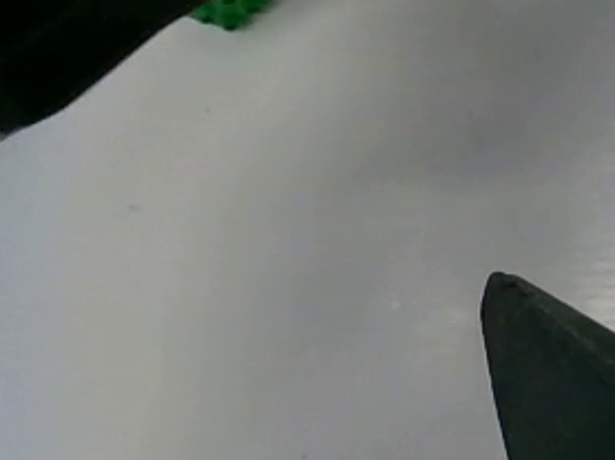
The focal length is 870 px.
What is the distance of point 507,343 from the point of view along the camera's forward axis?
138 millimetres

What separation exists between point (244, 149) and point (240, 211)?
1.19 inches

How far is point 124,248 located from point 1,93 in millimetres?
260

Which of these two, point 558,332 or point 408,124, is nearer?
point 558,332

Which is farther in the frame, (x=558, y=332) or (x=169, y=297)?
(x=169, y=297)

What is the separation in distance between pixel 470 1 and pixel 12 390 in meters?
0.390

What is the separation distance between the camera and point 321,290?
0.381 m

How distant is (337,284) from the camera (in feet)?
1.230

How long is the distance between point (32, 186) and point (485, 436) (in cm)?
36.1

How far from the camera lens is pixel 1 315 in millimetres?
579

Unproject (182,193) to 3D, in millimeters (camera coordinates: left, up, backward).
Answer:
(66, 19, -454)

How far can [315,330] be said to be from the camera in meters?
0.381

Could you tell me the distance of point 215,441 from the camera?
42.0 cm

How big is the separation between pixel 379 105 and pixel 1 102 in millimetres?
177

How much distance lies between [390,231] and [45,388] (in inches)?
10.99

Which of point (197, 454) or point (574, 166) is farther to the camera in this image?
point (197, 454)

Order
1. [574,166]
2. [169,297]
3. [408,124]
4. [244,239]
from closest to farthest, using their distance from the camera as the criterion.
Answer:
1. [574,166]
2. [408,124]
3. [244,239]
4. [169,297]

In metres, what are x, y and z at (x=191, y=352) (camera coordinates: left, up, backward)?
(0.059, -0.061, -0.438)

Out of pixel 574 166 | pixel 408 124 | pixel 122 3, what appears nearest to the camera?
pixel 122 3

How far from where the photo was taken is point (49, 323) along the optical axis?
53.4 cm

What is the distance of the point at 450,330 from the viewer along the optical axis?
1.096ft

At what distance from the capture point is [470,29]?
33.7 cm

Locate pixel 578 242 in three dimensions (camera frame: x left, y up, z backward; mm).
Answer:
(-92, -4, -301)
